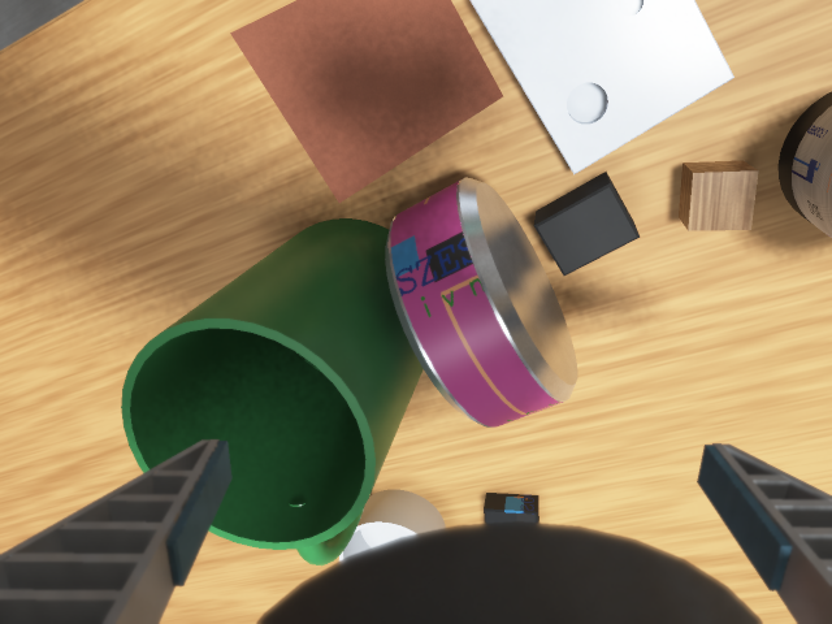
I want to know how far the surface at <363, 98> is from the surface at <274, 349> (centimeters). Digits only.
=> 12.3
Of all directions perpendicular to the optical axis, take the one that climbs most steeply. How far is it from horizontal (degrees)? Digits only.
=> 26
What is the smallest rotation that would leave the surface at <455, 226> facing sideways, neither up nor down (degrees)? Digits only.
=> 37
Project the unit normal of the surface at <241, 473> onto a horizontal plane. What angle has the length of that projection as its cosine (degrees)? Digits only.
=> 0
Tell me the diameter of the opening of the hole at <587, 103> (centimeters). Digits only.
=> 1.4
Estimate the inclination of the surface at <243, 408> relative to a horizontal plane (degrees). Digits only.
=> 90
